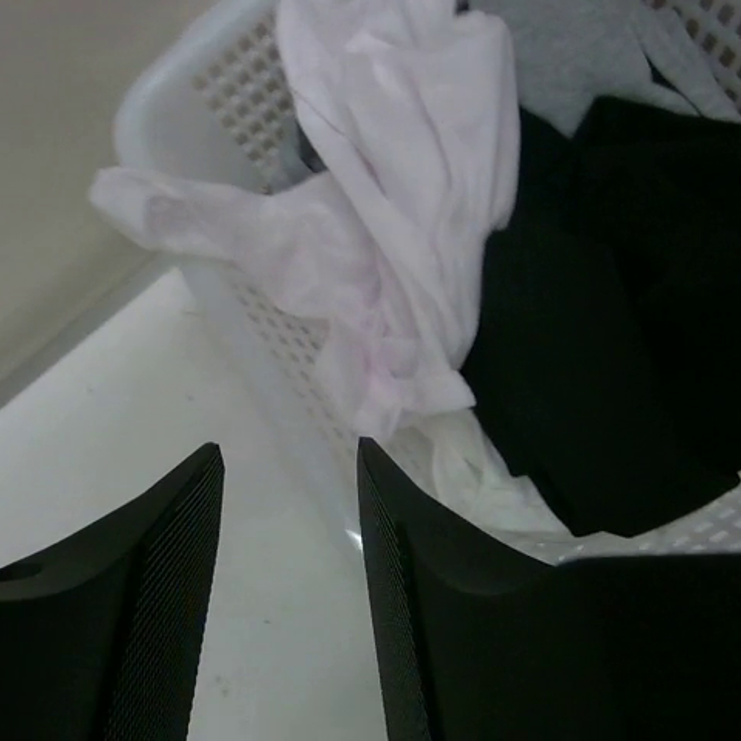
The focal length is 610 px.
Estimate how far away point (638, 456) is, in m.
0.218
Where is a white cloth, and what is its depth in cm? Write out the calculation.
Location: (403, 85)
Edge pixels: (274, 302), (507, 30)
Span in pixels = √((507 - 274)² + (302 - 30)²) = 358 px
Physical span ≈ 15.1 cm
Depth = focal length × physical span / span in pixels = 610 × 15.1 / 358 = 25.7 cm
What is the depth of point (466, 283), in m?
0.243
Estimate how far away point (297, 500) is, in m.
0.346
